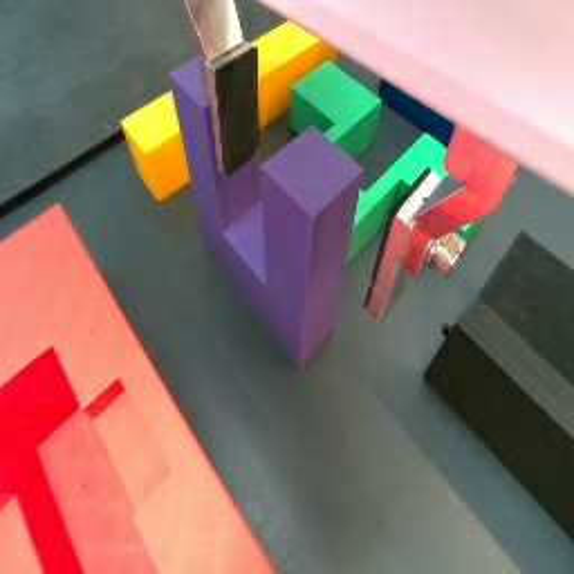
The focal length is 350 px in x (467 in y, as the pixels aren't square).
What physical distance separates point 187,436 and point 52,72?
25.4 cm

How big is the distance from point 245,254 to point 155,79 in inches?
7.25

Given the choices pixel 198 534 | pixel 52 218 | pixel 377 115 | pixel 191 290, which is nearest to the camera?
pixel 198 534

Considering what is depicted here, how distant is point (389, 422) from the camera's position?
0.199 meters

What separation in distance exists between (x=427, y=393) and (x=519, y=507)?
0.196 ft

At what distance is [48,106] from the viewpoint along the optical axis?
10.59 inches

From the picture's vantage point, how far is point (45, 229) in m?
0.188

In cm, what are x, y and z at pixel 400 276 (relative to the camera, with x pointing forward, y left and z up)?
(12.8, -4.4, 0.3)

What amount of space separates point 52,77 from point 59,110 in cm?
1.9

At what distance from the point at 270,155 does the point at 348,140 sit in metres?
0.066

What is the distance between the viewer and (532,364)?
0.679 ft

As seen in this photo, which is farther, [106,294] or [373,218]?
[373,218]

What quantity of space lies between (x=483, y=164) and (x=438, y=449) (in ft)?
0.474

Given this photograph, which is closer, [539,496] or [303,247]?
[303,247]

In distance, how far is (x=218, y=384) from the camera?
0.209 m

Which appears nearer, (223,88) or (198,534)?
(198,534)

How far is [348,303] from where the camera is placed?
0.764 feet

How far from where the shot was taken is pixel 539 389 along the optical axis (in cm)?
15.6

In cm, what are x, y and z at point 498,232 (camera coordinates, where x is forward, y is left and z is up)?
(26.0, -16.3, 3.2)

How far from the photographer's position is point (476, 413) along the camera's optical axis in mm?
187

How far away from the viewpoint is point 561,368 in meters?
0.204

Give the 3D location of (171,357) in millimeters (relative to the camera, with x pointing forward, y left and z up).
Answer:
(216, 67, -32)

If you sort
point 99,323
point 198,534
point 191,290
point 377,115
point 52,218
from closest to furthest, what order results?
point 198,534 → point 99,323 → point 52,218 → point 191,290 → point 377,115
